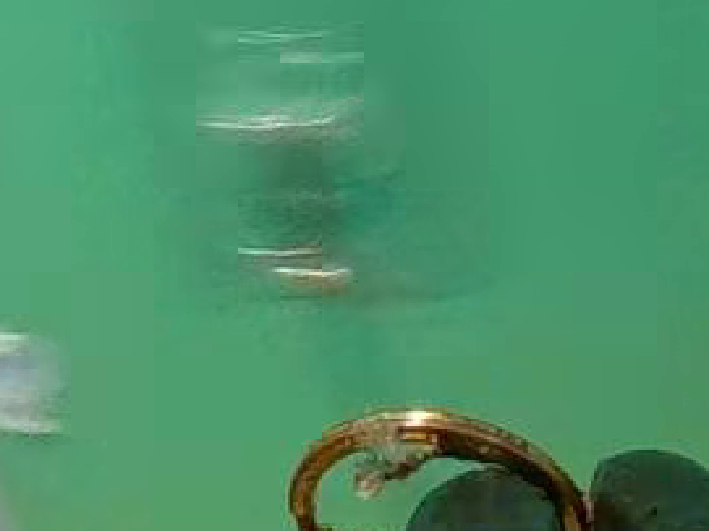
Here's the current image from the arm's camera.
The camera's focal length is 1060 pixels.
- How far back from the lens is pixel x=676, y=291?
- About 15.6 cm.
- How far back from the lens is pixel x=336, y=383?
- About 18.4 cm.
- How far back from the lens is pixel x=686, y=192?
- About 15.1 cm.
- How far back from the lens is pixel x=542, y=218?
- About 16.0 cm.
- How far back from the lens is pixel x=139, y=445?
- About 20.6 cm.
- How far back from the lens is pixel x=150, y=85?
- About 17.5 cm.
